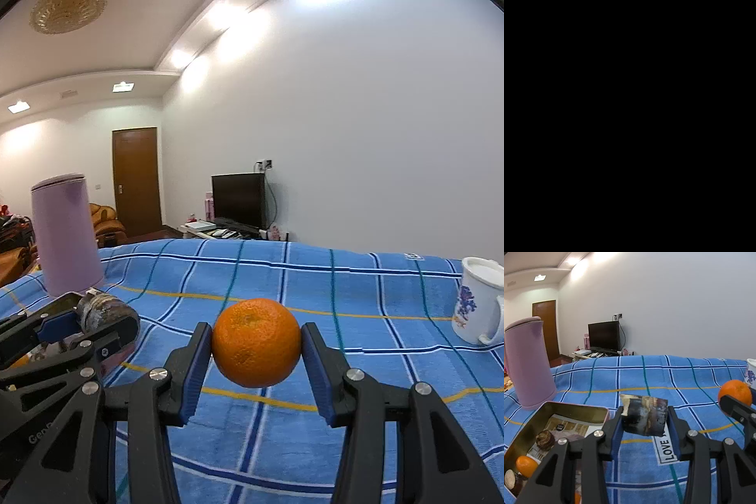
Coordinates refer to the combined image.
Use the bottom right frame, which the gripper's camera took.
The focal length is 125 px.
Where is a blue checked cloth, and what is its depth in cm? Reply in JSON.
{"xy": [670, 377], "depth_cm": 36.7}
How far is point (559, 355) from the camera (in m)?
3.543
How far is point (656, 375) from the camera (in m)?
0.368
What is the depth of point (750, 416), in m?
0.077
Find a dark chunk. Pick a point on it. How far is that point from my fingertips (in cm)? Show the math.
Where the fingertips would meet: pixel (646, 410), depth ≈ 13.1 cm
Dark chunk: pixel (644, 415), depth ≈ 9.8 cm
Ahead = object depth − fingertip depth = 9.8 − 13.1 = -3.3 cm
Right of the fingertips ≈ -0.1 cm
Down from the fingertips ≈ -0.4 cm
Straight-line distance = √(ahead² + right² + down²) = √((-3.3)² + (-0.1)² + (-0.4)²) = 3.3 cm
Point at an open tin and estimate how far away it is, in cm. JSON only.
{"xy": [571, 410], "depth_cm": 20.2}
